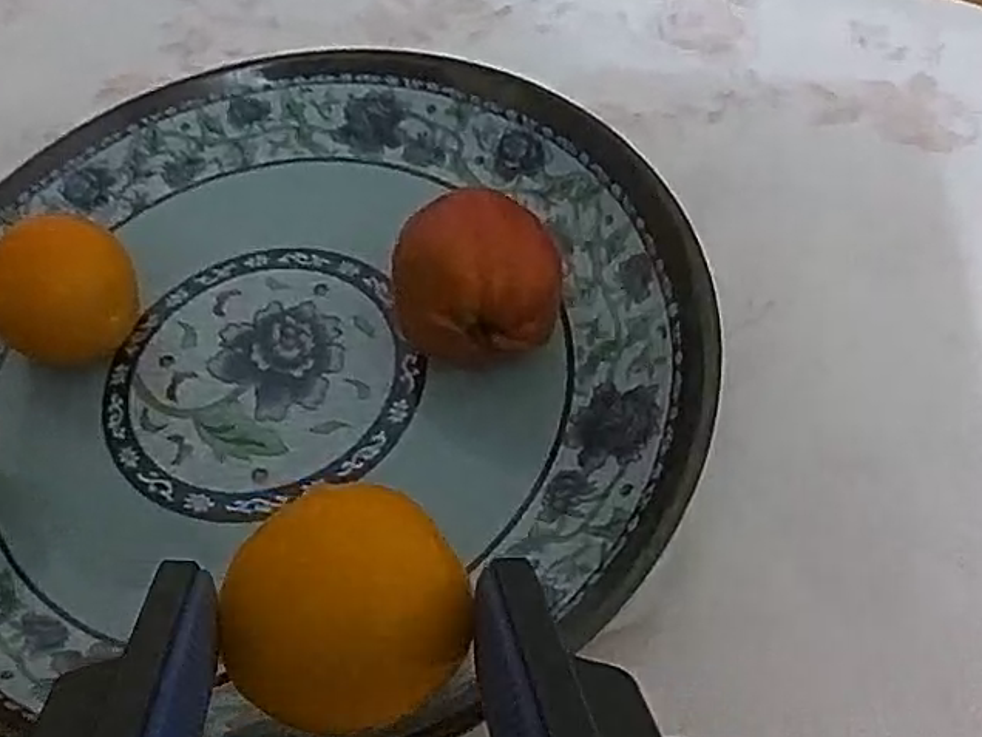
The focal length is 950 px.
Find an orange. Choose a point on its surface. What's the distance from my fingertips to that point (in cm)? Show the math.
Where the fingertips would meet: at (361, 604), depth ≈ 12.9 cm
Orange: at (345, 598), depth ≈ 11.4 cm
Ahead = object depth - fingertip depth = 11.4 - 12.9 = -1.5 cm
Right of the fingertips ≈ -0.2 cm
Down from the fingertips ≈ -0.5 cm
Straight-line distance = sqrt(ahead^2 + right^2 + down^2) = sqrt((-1.5)^2 + (-0.2)^2 + (-0.5)^2) = 1.6 cm
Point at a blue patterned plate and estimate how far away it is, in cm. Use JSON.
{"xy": [258, 193], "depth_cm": 22.6}
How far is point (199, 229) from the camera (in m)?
0.22
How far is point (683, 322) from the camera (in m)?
0.17
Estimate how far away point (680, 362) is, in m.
0.16
